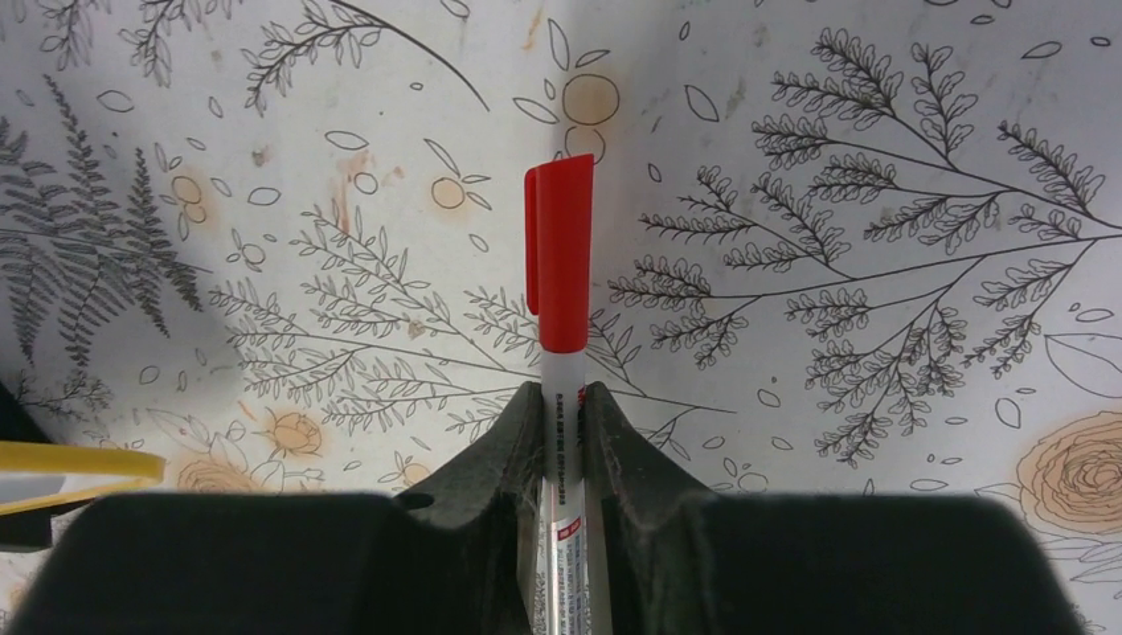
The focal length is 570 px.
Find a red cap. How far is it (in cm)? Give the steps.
Pixel: (559, 181)
Edge pixels: (553, 352), (559, 160)
Size in the image = √((559 − 553)² + (352 − 160)²) = 192 px
True size ≈ 4.0 cm
Depth = focal length × true size / size in the image = 570 × 4.0 / 192 = 11.9 cm
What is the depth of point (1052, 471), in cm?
14.4
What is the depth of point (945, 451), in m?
0.148
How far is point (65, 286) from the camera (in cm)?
18.5
